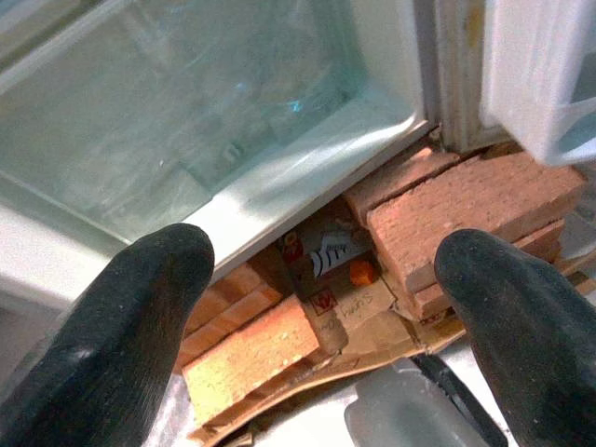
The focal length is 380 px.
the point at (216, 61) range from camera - 376 millimetres
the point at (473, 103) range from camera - 352 millimetres
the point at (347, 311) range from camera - 602 millimetres
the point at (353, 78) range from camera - 466 millimetres
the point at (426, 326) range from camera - 521 millimetres
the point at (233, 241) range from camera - 440 millimetres
